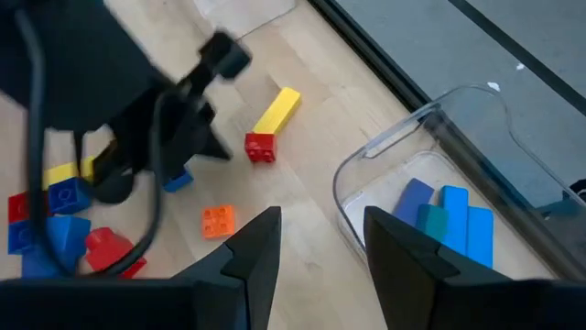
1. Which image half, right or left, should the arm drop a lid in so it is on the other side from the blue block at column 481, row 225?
Left
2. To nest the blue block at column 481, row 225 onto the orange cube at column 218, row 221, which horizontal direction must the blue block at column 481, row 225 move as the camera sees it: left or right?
Left
